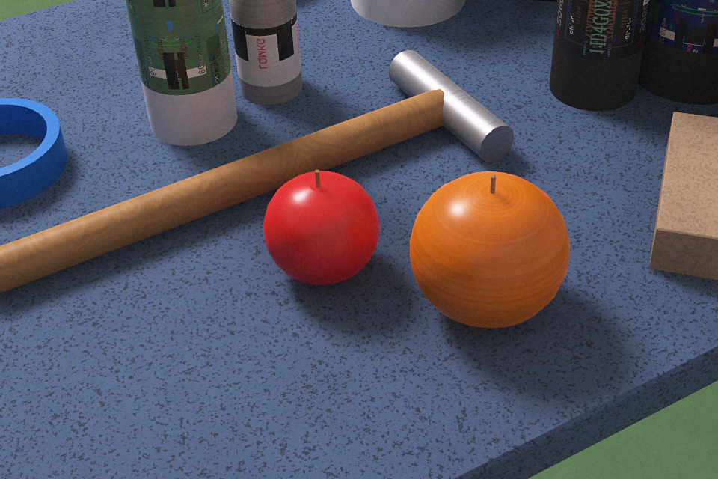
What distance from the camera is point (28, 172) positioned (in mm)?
662

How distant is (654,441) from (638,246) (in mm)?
1061

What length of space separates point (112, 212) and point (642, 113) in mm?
358

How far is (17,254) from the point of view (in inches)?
23.47

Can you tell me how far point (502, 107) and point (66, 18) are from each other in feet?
1.19

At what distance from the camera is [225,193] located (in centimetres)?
64.2

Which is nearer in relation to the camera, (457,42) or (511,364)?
(511,364)

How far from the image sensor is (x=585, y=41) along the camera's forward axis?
2.273ft

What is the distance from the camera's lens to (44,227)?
0.65 metres

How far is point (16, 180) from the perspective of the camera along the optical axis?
0.66 meters

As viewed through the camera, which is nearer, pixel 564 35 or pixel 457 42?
pixel 564 35

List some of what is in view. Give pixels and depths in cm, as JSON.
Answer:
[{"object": "hammer", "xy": [264, 172], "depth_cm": 65.1}]

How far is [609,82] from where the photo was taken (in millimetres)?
710

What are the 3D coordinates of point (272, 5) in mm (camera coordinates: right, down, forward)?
(-57, -153, 698)

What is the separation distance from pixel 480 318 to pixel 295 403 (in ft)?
0.34

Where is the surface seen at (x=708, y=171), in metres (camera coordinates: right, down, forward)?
(0.204, -0.040, 0.620)

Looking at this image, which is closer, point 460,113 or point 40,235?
point 40,235

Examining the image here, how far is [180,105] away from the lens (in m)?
0.69
